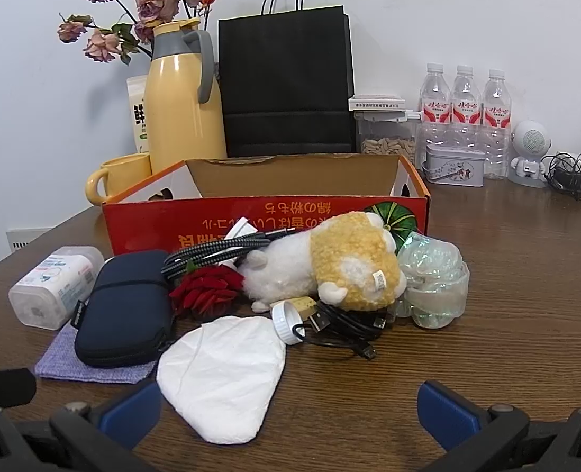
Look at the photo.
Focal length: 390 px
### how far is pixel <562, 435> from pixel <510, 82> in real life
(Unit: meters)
0.824

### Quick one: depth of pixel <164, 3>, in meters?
0.605

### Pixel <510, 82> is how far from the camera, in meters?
0.684

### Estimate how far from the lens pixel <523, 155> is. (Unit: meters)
0.687

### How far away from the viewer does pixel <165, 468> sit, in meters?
0.168

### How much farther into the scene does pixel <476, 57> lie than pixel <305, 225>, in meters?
0.329

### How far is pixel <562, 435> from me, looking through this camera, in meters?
0.063

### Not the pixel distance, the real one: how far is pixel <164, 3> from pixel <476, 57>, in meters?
0.609

